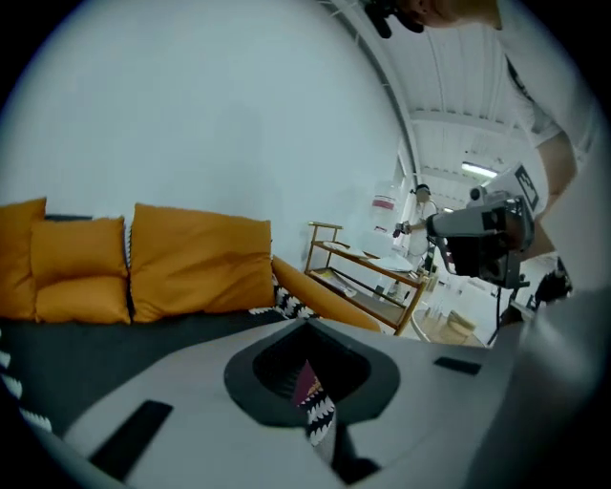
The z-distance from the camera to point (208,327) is 36.3 cm.
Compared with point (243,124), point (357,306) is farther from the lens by 19.4 cm.
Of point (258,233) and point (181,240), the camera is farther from point (258,233).
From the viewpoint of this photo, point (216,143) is 47.7 cm away.
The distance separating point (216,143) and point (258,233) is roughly 43.5 cm.
